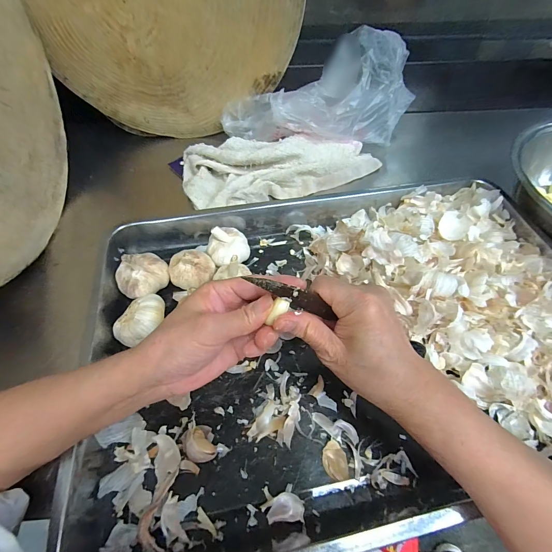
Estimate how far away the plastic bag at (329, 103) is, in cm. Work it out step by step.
Edge pixels: (229, 105), (407, 108)
Real size ≈ 31.6 cm
Size in pixels = sqrt((407 - 229)^2 + (108 - 105)^2) = 178 px
Focal length ≈ 300 px
Distance = focal length * real size / size in pixels = 300 * 31.6 / 178 = 53.3 cm
